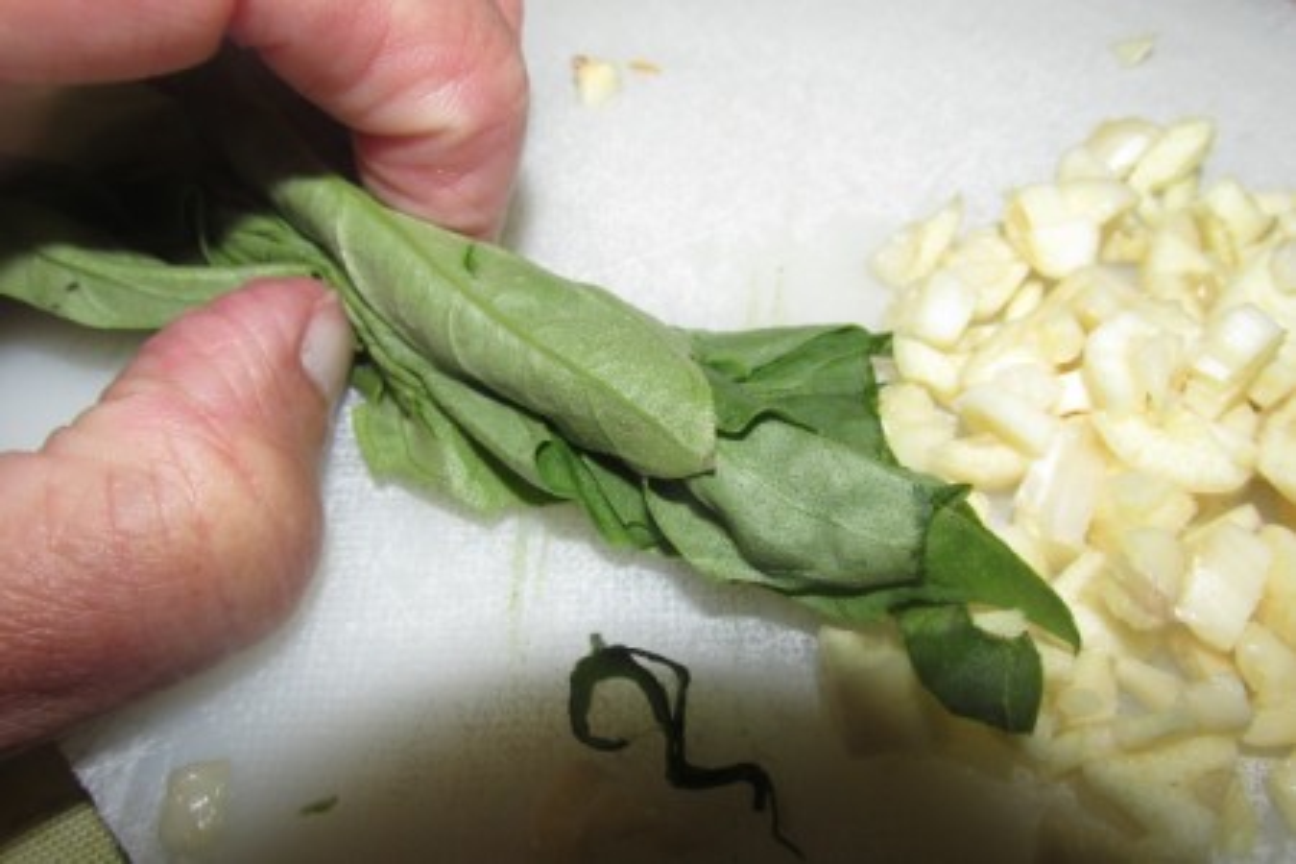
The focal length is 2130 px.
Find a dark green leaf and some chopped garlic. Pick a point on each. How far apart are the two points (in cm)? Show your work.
Dark green leaf: at (974, 666), depth: about 18.1 cm
Chopped garlic: at (1222, 586), depth: about 18.8 cm
Difference in the image plane: about 2.4 cm
Depth difference = 18.8 - 18.1 = 0.7 cm
Distance = sqrt(difference in the image plane^2 + depth difference^2) = sqrt(2.4^2 + 0.7^2) = 2.5 cm
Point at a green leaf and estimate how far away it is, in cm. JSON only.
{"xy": [816, 508], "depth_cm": 18.4}
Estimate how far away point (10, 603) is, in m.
0.172
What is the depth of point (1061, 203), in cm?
21.1
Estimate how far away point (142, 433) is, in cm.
18.3
